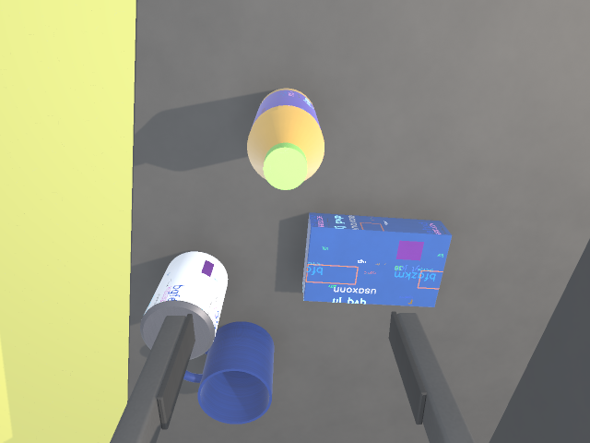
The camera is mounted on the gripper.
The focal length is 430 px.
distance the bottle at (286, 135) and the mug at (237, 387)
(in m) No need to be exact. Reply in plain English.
The distance separating the bottle at (286, 135) and the mug at (237, 387) is roughly 0.39 m.
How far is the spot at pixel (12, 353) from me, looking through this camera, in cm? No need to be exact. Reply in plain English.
From the lens, the spot at pixel (12, 353) is about 135 cm away.
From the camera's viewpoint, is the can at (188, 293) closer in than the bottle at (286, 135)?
no
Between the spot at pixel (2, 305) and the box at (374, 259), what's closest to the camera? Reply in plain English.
When the spot at pixel (2, 305) and the box at (374, 259) are compared by distance to the camera, the closer is the box at (374, 259).
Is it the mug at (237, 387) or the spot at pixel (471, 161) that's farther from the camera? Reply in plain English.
Comparing how far the mug at (237, 387) and the spot at pixel (471, 161) are from the camera, the farther is the mug at (237, 387).
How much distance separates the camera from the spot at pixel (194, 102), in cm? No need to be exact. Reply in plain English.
In camera coordinates, the spot at pixel (194, 102) has a depth of 45 cm.
